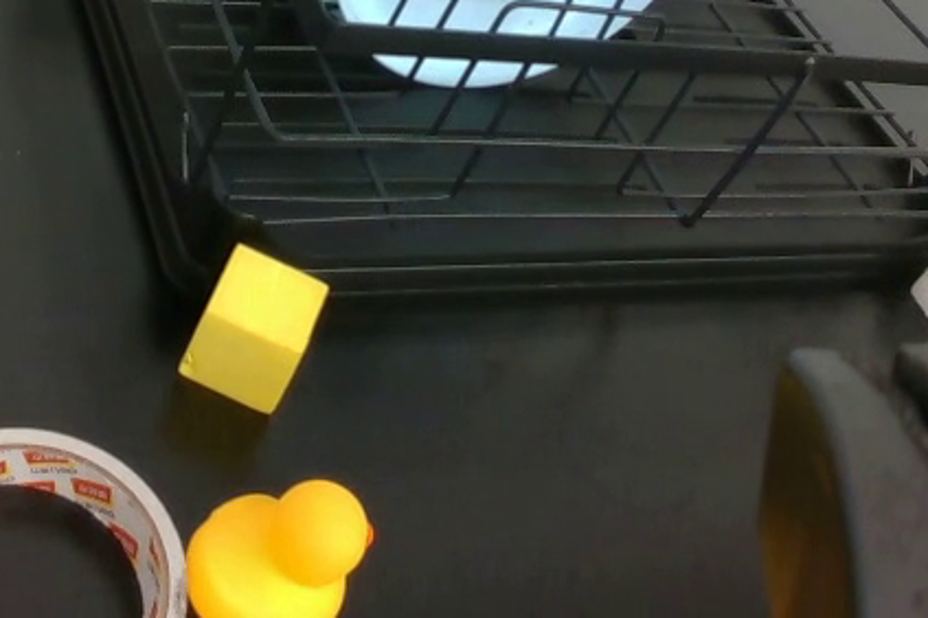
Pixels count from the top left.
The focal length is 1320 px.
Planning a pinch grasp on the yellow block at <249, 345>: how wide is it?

~0.036 metres

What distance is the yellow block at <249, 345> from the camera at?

~0.447 metres

